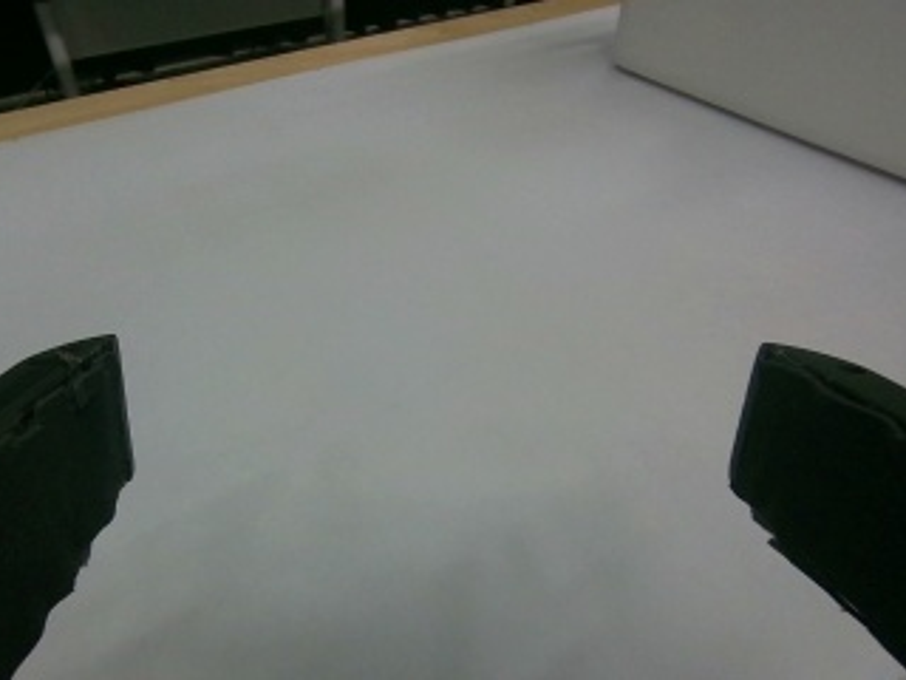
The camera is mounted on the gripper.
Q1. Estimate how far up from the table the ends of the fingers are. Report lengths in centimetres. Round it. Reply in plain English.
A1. I'd estimate 8 centimetres.

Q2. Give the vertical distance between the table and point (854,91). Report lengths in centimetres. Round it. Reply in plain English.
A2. Its height is 4 centimetres.

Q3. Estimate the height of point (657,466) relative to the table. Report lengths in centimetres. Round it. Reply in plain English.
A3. Its height is 0 centimetres.

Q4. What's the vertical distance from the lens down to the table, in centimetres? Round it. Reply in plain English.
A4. The camera is at 16 centimetres.

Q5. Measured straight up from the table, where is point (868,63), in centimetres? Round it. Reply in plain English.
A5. It's 5 centimetres up.

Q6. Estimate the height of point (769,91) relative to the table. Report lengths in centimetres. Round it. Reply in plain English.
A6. Its height is 2 centimetres.

